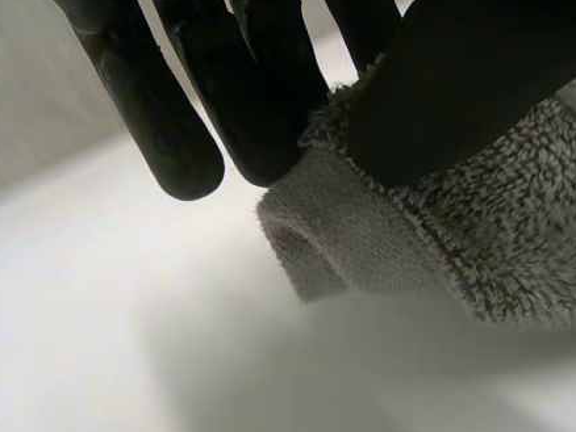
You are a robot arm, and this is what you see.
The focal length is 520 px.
> Tell me the distance between the camera and the point at (116, 131).
About 0.60 m
> How far would I have to move to get from the point at (48, 160) to the point at (26, 5) in a straight line?
About 0.16 m
> The point at (216, 311) and the point at (20, 0): which is further from the camera?
The point at (20, 0)
> Give the depth of the point at (67, 66) relative to the camera.
About 0.58 m
> What's the range from the camera to the point at (279, 394)?
About 0.27 m
